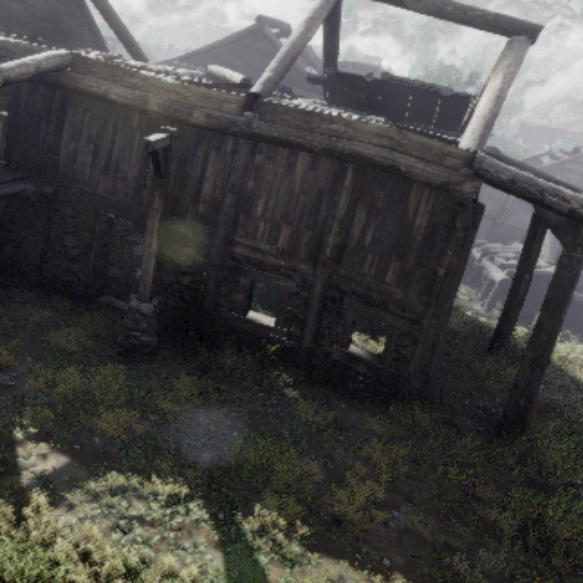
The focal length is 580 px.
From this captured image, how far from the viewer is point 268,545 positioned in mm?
8044

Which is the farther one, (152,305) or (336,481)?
(152,305)

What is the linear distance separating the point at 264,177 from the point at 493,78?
555 cm

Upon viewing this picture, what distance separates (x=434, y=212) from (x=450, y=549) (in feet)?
20.6

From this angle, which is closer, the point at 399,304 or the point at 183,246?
the point at 399,304

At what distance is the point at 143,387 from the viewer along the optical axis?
11157mm

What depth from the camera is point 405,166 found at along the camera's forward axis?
12.0 meters

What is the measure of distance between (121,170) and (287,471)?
817 cm

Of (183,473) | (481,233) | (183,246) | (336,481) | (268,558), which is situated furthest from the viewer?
(481,233)

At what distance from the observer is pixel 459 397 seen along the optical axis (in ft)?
46.0

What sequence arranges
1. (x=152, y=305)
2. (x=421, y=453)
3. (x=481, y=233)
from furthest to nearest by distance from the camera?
(x=481, y=233) > (x=152, y=305) > (x=421, y=453)

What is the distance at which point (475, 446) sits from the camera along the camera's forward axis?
1214 cm

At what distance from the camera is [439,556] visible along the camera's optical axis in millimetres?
8775

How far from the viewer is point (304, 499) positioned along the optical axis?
9.12 metres

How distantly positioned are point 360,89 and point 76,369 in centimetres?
1317

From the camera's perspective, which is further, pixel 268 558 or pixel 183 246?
pixel 183 246

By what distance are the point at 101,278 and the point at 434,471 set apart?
350 inches

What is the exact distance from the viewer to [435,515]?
9765 mm

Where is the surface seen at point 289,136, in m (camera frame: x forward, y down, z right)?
(12.39, -3.21, -0.11)

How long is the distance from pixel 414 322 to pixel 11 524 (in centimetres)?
877

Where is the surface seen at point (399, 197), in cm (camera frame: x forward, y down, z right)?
(1228, -186, 208)

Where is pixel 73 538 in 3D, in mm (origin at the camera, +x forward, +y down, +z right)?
(7047, 3248, -2851)

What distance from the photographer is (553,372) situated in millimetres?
17219
